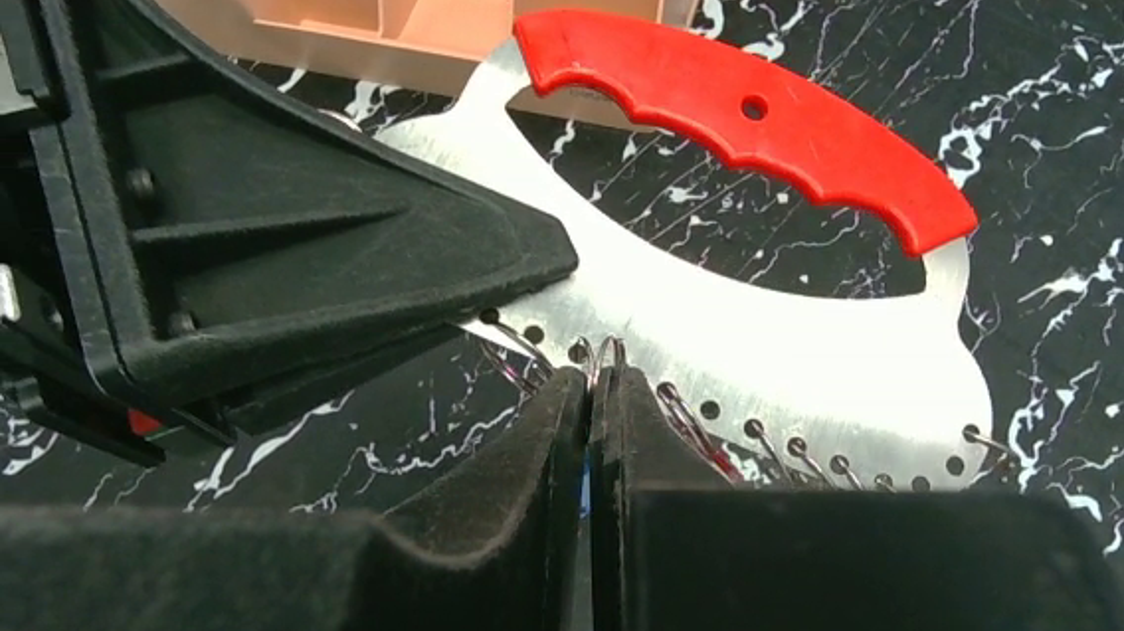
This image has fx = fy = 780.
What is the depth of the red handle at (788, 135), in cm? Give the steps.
Actual size: about 12.1 cm
Edge pixels: (519, 18), (976, 217)
Size in pixels = sqrt((976 - 519)^2 + (217 - 18)^2) = 498 px
Depth = focal length * actual size / size in pixels = 780 * 12.1 / 498 = 19.0 cm
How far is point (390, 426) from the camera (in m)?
0.395
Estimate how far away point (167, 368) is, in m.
0.122
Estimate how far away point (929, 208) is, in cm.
19.1
